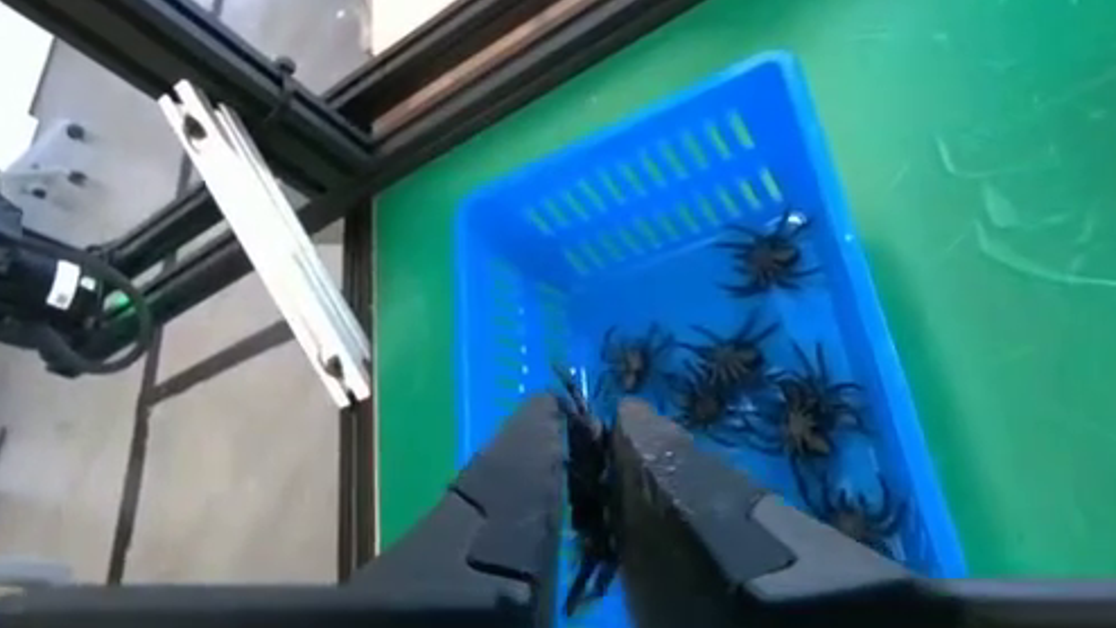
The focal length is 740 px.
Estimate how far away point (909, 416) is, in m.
0.142
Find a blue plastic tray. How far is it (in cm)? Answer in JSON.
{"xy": [588, 233], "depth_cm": 24.4}
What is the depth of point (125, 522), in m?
1.850
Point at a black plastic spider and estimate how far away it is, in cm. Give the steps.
Position in the image: (769, 258)
Edge pixels: (761, 231), (771, 287)
Size in pixels = sqrt((771 - 761)**2 + (287 - 231)**2) = 57 px
Real size ~ 1.8 cm
Distance from the camera = focal length * real size / size in pixels = 740 * 1.8 / 57 = 23.4 cm
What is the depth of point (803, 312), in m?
0.219
